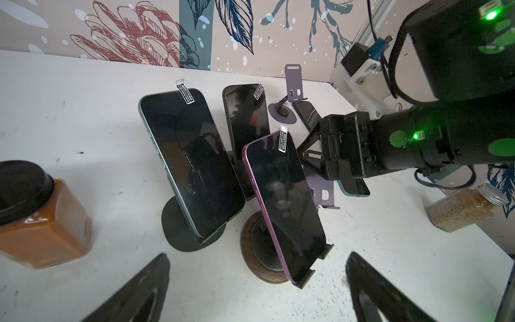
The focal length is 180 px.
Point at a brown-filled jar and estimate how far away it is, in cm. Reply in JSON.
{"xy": [45, 222], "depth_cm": 13.5}
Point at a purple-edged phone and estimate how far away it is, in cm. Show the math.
Position in the image: (274, 169)
Endpoints: (262, 137), (310, 266)
Span in pixels = √((310 - 262)² + (266 - 137)²) = 138 px
Real span ≈ 14.5 cm
Distance = focal length · real span / span in pixels = 180 · 14.5 / 138 = 18.9 cm
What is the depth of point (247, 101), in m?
0.25
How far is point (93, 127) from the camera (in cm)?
29.2
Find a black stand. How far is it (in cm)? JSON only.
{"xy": [181, 240], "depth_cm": 22.9}
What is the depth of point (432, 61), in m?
0.12
